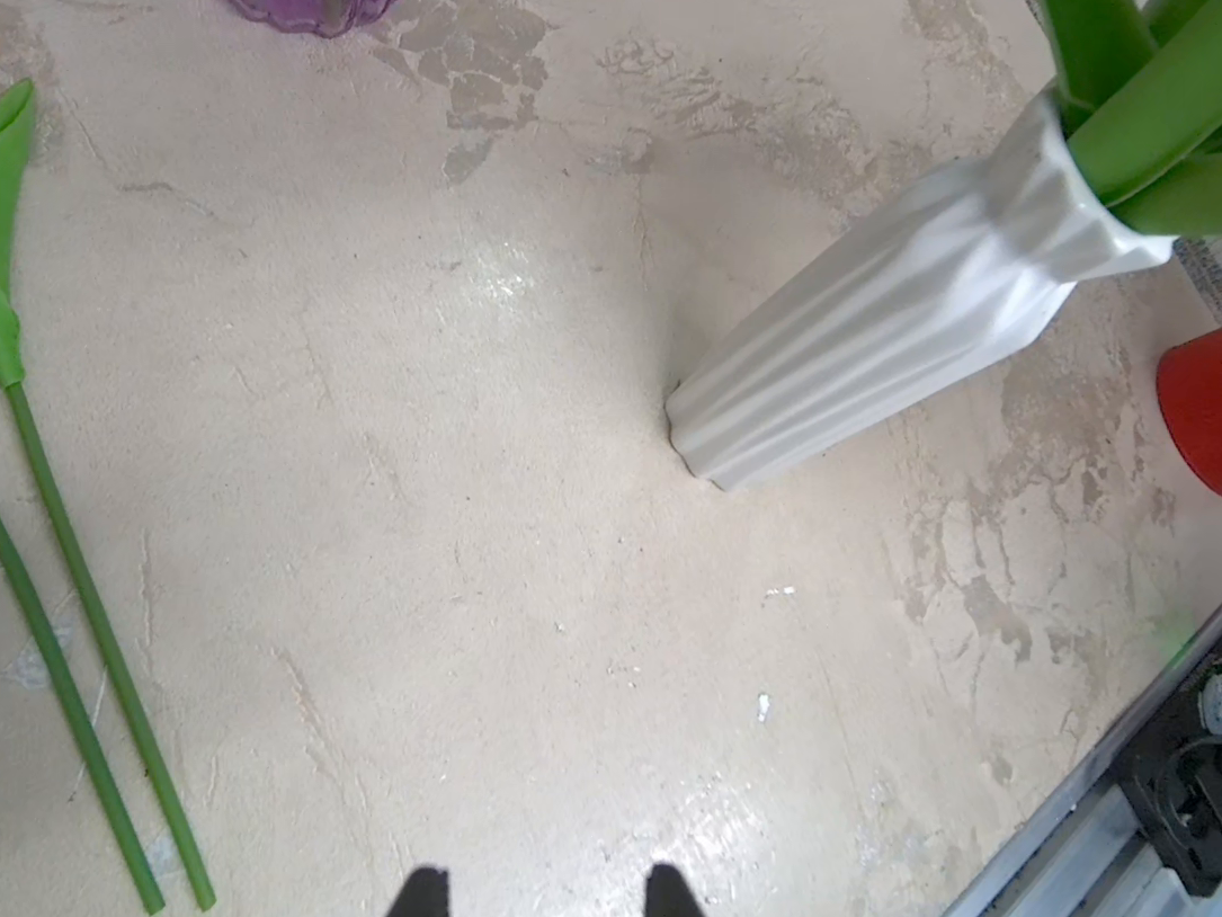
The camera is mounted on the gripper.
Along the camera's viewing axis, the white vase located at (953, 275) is 0.215 m out.
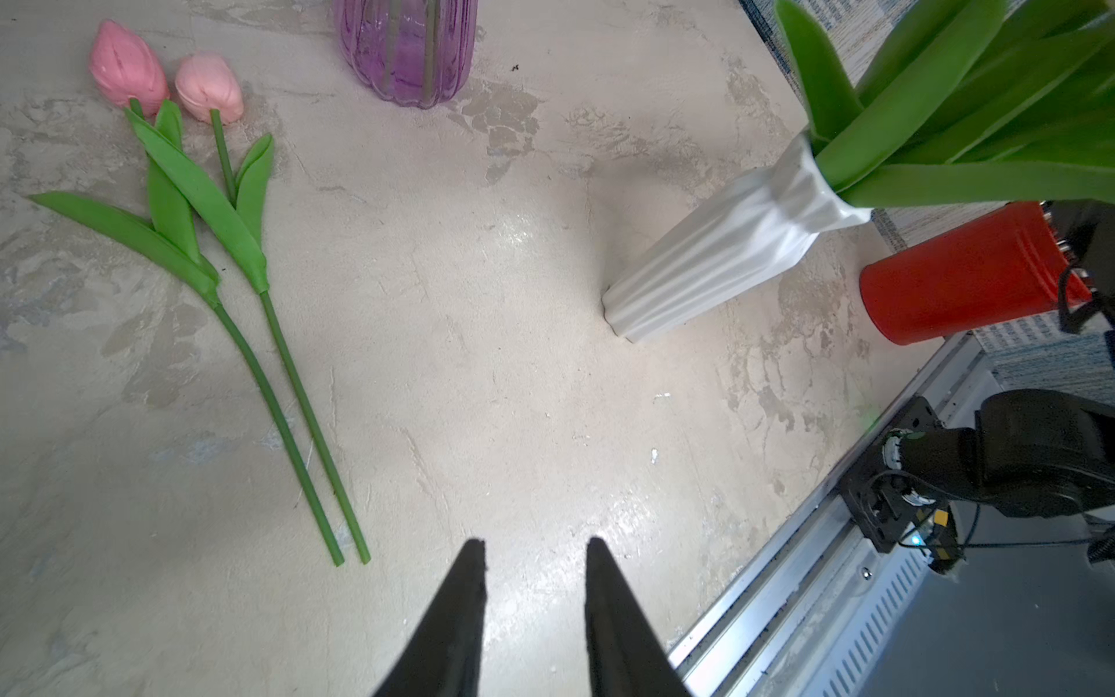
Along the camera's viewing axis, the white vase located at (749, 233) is 0.213 m out.
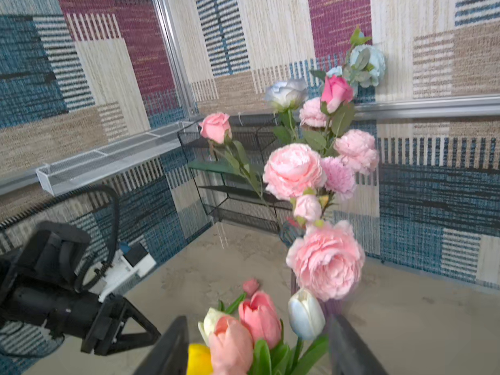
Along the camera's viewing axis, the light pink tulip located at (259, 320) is 0.229 m out.
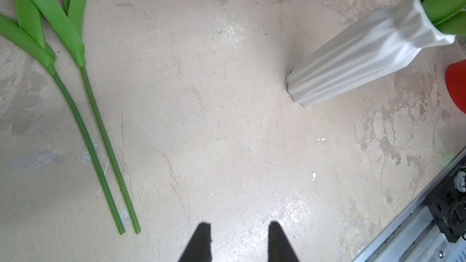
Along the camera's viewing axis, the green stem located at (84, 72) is 0.251 m out.
